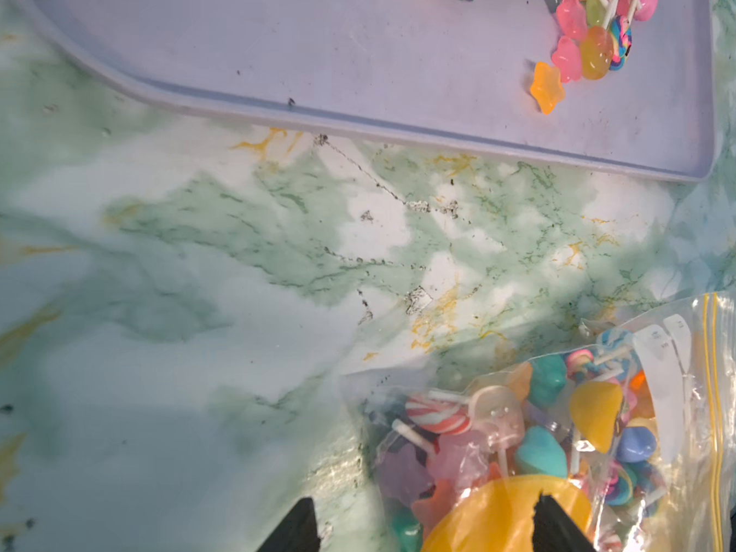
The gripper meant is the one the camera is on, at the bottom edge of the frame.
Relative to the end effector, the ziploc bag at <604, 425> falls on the right.
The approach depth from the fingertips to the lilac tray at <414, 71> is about 11 centimeters.
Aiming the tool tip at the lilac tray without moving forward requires 0 centimeters to the left and 10 centimeters up.
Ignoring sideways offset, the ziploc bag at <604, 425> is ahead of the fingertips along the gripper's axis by 5 centimeters.
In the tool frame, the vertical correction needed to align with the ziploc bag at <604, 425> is 2 centimeters down.
